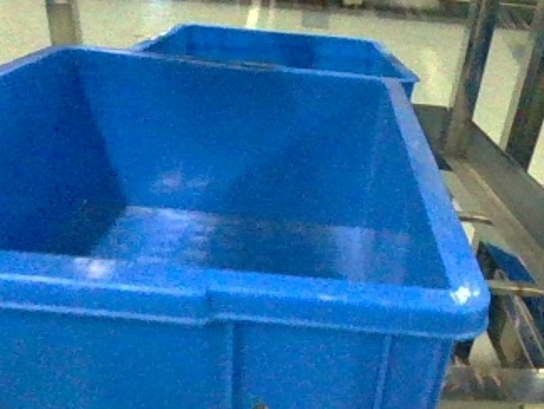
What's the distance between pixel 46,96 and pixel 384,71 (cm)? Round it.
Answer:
47
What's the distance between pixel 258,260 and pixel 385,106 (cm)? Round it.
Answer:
19
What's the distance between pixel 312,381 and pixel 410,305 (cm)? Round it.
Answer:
6
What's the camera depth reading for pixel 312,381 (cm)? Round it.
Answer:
29
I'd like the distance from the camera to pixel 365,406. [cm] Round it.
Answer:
30
